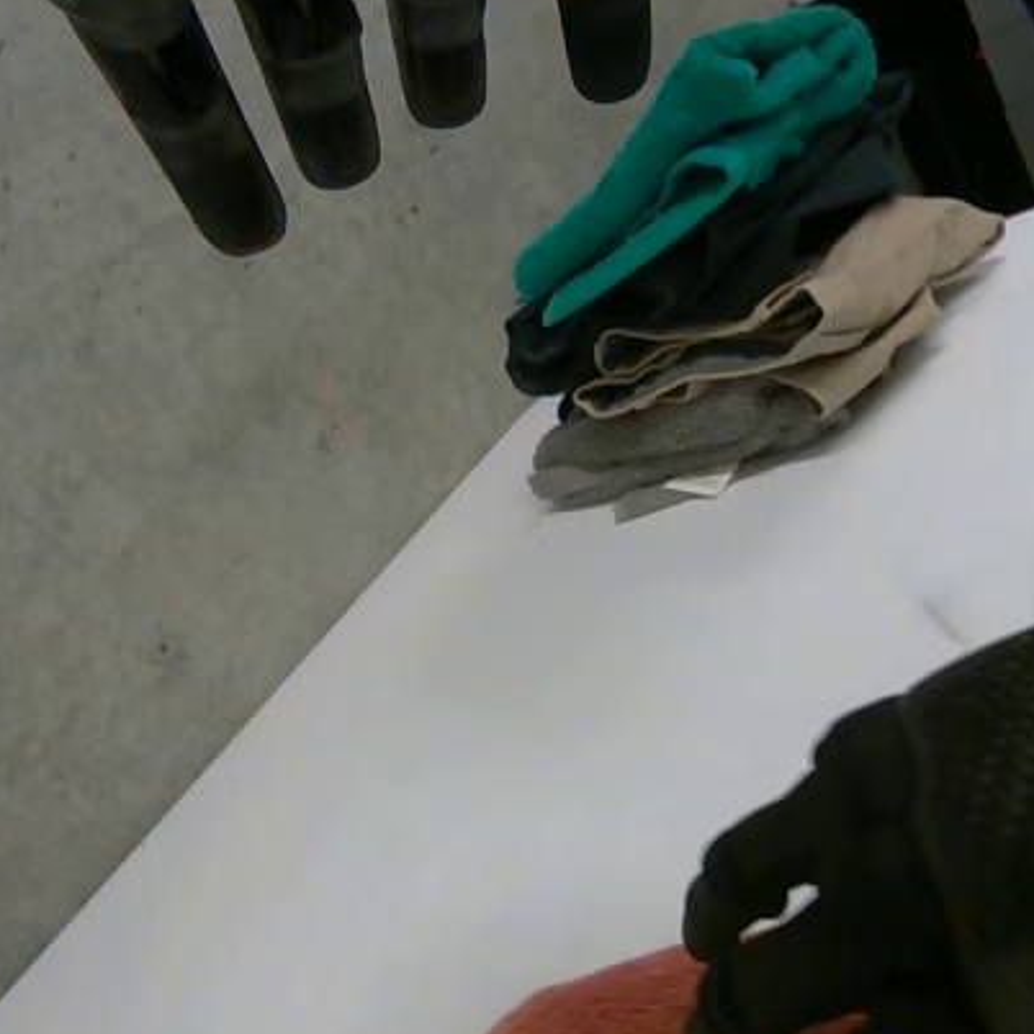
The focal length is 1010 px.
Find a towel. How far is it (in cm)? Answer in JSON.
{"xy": [742, 104], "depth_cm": 50.2}
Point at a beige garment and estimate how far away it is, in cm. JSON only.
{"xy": [868, 297], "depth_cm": 53.1}
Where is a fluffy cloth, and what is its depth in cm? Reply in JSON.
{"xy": [603, 1030], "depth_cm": 26.1}
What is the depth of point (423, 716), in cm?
55.7
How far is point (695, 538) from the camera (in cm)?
55.6
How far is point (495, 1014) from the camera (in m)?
0.344
